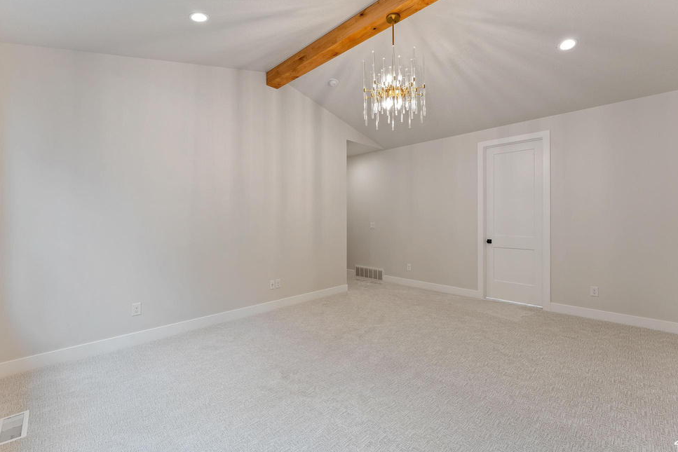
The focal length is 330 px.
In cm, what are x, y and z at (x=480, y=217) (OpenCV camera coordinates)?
(212, -12, 482)

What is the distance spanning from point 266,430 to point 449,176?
4.40 m

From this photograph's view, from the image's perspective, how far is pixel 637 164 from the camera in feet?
11.6

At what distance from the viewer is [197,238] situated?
3.71 m

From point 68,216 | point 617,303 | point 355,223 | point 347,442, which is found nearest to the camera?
point 347,442

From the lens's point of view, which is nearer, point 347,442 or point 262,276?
point 347,442

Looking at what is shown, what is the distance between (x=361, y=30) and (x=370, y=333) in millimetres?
2958

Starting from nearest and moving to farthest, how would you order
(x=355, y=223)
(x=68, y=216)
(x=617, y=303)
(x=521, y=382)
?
(x=521, y=382) < (x=68, y=216) < (x=617, y=303) < (x=355, y=223)

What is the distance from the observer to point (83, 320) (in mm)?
3056

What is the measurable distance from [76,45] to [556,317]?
226 inches

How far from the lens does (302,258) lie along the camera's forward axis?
4.74 m

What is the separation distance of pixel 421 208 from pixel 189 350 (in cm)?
403

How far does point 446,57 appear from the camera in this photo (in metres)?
3.39

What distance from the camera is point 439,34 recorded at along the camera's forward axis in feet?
10.1

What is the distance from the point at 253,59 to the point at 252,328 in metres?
3.05

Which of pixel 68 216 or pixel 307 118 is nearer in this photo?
pixel 68 216

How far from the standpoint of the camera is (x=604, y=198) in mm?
3775

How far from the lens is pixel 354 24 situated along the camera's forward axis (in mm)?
2929

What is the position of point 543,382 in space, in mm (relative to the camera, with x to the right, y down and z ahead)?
(1546, 1185, 2424)

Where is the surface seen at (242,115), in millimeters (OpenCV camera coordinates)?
(-1189, -1375, 4073)

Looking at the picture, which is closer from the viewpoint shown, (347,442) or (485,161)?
(347,442)

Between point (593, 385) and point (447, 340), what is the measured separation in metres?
1.20

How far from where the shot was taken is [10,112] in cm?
272
